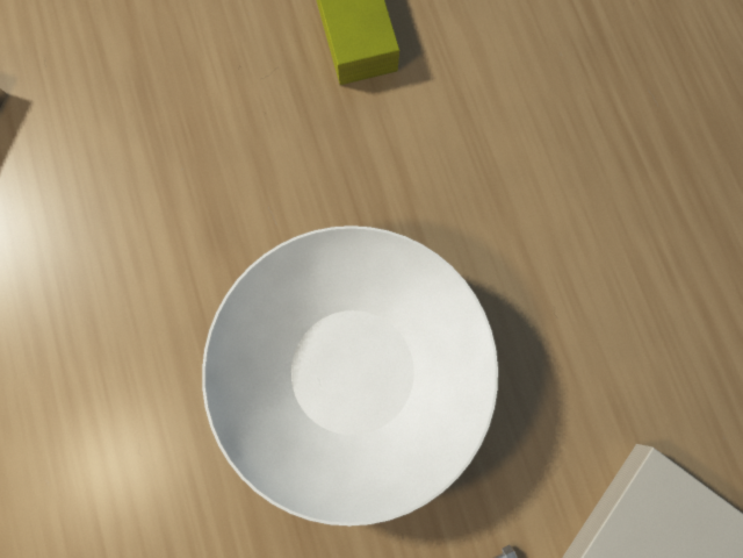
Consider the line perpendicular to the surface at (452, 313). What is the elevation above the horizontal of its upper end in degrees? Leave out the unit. 41
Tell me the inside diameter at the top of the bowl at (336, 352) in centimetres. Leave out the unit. 12.5
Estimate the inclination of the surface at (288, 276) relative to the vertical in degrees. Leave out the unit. 41
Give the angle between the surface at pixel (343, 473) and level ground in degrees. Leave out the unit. 45
